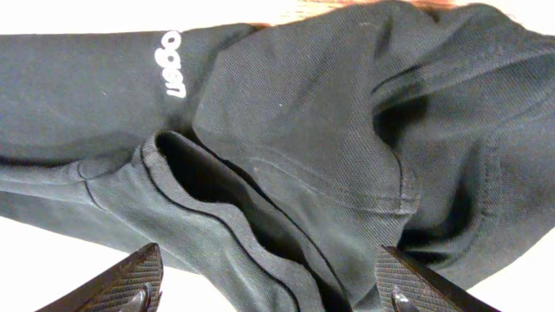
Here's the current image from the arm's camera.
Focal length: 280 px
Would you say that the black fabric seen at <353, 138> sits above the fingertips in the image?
Yes.
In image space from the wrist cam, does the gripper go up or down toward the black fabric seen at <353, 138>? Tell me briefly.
Nudge it up.
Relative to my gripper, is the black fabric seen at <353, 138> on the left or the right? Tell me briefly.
Should be right.
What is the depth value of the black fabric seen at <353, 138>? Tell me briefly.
The depth is 0.139 metres.
